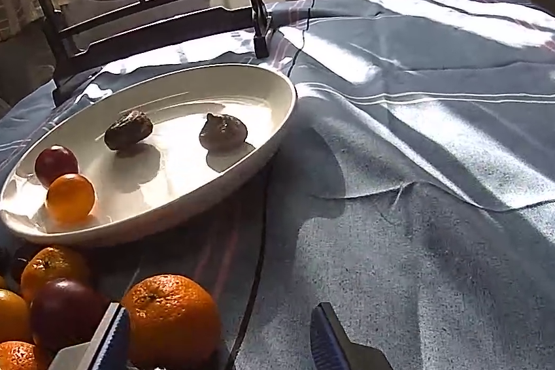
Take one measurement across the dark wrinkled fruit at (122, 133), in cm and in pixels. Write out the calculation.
Real span ~ 4.4 cm
Edge pixels: (106, 144), (149, 117)
Apparent span = sqrt((149 - 106)**2 + (144 - 117)**2) = 51 px
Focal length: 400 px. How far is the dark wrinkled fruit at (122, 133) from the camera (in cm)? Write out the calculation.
Distance = focal length * real span / apparent span = 400 * 4.4 / 51 = 34.5 cm
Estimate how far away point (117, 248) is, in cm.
25.1
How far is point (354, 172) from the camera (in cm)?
24.3
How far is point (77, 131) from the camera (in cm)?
39.4
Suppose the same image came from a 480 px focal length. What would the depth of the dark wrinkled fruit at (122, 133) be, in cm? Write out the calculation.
Distance = focal length * real span / apparent span = 480 * 4.4 / 51 = 41.4 cm
